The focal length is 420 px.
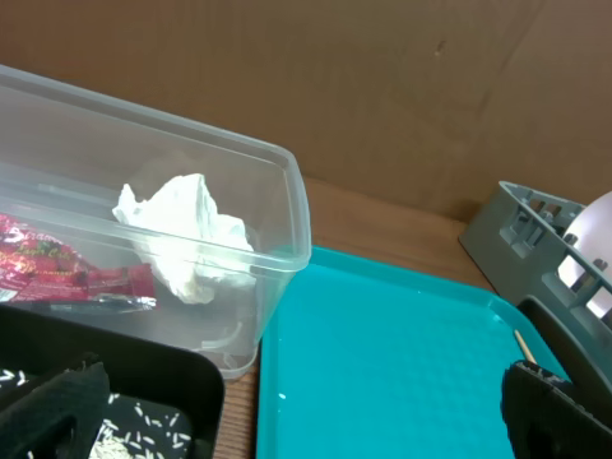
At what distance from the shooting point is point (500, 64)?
21.94 inches

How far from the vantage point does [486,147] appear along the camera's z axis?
0.624 metres

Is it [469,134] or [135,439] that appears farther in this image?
[469,134]

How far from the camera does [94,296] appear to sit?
0.238m

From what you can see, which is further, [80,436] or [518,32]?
[518,32]

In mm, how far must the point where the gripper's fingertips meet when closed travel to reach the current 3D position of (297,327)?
259

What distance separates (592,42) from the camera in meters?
0.549

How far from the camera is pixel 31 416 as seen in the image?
0.069 m

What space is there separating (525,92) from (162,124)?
0.499 meters

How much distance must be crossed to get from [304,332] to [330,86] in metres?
0.353

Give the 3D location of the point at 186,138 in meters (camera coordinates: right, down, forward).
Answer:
(-0.107, -0.081, 0.371)

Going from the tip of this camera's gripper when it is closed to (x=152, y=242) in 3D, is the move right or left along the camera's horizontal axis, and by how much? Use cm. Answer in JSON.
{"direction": "left", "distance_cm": 8.1}

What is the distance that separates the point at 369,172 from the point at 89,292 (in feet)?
1.536

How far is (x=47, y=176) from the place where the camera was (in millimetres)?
378

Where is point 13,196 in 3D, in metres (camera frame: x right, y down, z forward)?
(-0.251, -0.028, 0.353)

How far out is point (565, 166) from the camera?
0.650m

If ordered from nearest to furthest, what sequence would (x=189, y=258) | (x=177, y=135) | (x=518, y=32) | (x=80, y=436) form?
(x=80, y=436)
(x=189, y=258)
(x=177, y=135)
(x=518, y=32)

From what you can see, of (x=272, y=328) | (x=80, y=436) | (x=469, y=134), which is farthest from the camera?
(x=469, y=134)

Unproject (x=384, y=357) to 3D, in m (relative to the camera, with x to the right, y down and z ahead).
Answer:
(0.067, 0.109, 0.352)

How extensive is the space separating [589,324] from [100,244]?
0.444m

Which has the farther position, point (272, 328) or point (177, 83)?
point (177, 83)

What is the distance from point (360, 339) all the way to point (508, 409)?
0.896 ft

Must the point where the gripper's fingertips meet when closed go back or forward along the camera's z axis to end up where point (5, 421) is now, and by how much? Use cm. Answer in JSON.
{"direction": "back", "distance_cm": 3.1}

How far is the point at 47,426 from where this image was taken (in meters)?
0.074

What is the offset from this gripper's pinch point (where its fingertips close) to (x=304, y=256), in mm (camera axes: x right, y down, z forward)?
(-1, -18, 151)

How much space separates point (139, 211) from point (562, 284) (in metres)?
0.439

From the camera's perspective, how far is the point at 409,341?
0.382 meters
